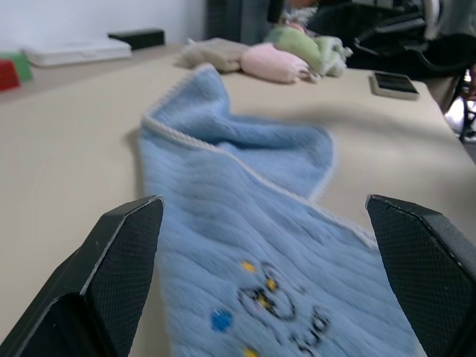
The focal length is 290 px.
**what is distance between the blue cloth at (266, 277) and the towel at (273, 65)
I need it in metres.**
0.490 m

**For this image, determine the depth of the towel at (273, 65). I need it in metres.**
0.564 m

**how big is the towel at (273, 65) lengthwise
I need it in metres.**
0.155 m

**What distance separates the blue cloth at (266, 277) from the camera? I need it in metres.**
0.163 m

